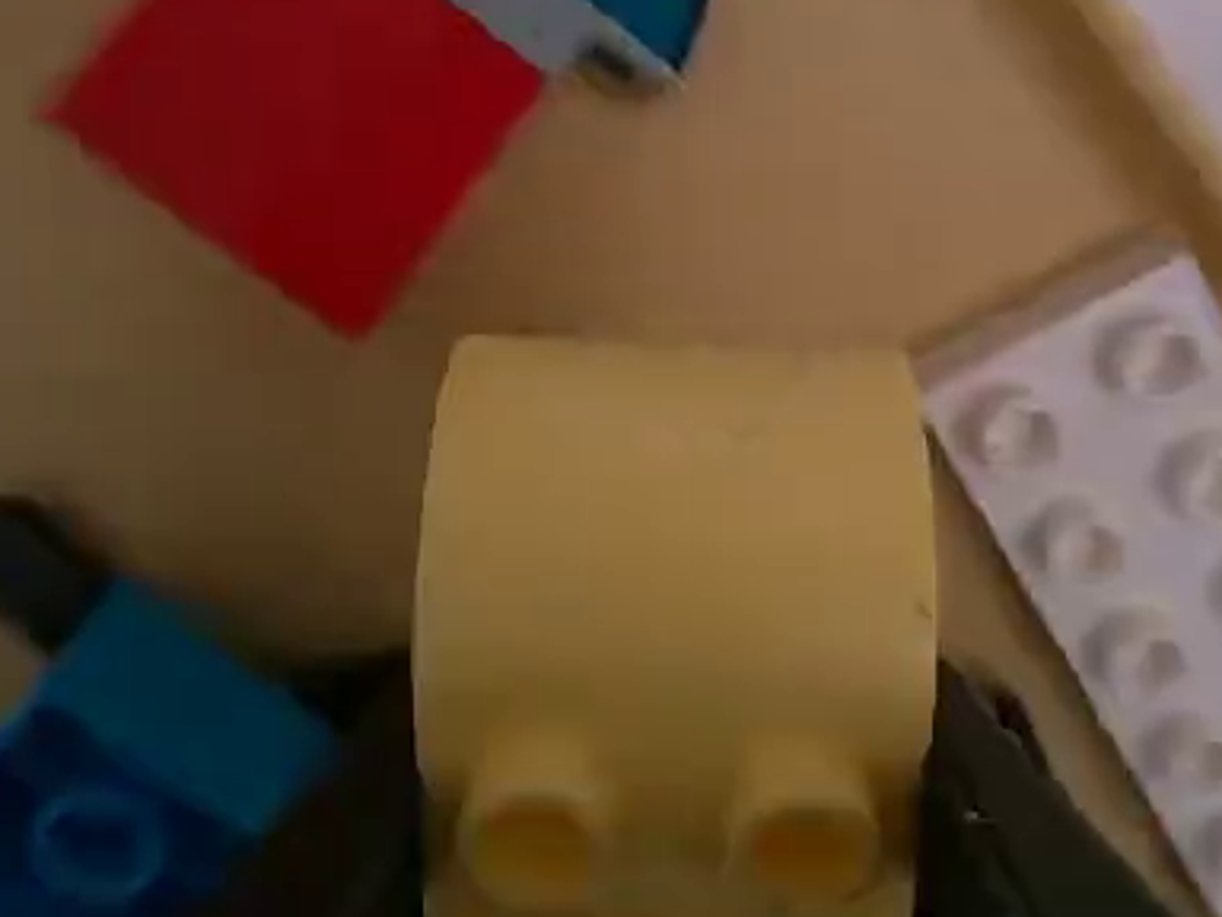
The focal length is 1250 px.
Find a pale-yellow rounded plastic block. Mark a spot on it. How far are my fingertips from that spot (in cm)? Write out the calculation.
Where the fingertips would meet: pixel (673, 734), depth ≈ 9.5 cm
Pale-yellow rounded plastic block: pixel (679, 590), depth ≈ 7.8 cm
Forward = object depth - fingertip depth = 7.8 - 9.5 = -1.7 cm
Right of the fingertips ≈ 0.0 cm
Down from the fingertips ≈ -1.5 cm
Distance = √(forward² + right² + down²) = √((-1.7)² + 0.0² + (-1.5)²) = 2.3 cm
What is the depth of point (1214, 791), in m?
0.14
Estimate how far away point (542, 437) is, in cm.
8.2
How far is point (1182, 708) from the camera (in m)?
0.14
